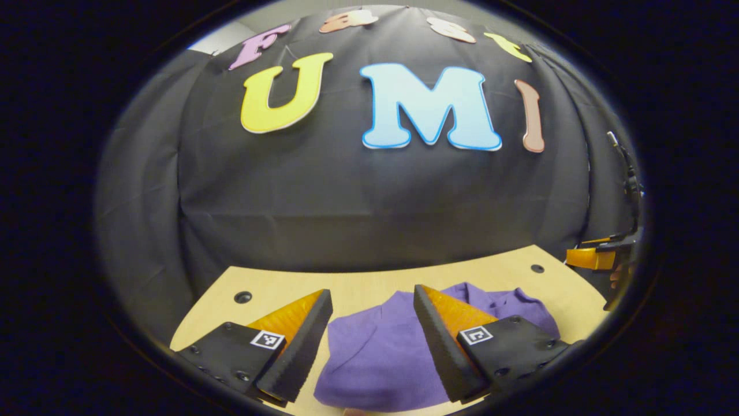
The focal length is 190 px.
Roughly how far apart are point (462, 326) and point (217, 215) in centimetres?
77.6

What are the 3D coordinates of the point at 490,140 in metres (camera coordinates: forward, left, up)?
(0.414, -0.354, 0.232)

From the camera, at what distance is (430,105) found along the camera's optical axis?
39.5 centimetres

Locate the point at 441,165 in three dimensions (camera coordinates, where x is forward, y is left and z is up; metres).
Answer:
(0.441, -0.190, 0.132)

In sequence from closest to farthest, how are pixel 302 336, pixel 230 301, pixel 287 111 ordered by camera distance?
pixel 302 336
pixel 230 301
pixel 287 111

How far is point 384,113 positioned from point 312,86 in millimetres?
261

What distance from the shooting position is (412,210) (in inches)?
18.72

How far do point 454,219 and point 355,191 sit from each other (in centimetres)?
29.3

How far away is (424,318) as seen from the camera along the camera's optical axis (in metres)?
0.098

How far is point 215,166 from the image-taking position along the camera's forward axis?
0.480m

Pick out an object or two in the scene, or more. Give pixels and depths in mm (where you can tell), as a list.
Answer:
- purple garment (381, 352)
- table (369, 280): 462 mm

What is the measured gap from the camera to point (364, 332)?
0.916 feet

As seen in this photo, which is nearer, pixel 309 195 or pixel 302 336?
pixel 302 336

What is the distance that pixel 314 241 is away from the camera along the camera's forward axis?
0.506 metres

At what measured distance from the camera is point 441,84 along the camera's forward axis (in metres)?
0.376

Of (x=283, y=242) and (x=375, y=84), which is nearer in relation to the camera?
(x=375, y=84)

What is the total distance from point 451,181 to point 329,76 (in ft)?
1.676

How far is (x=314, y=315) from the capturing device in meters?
0.091
